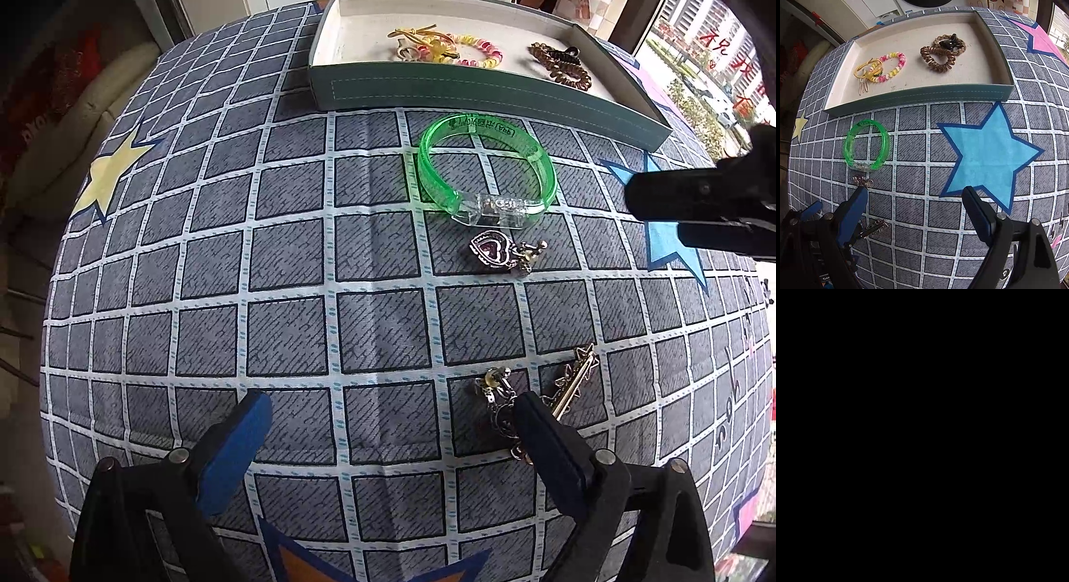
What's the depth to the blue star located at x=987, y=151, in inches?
5.6 inches
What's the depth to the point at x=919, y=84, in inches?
7.0 inches
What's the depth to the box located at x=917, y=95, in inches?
6.1 inches
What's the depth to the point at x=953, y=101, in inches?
6.5 inches
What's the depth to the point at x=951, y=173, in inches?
5.8 inches
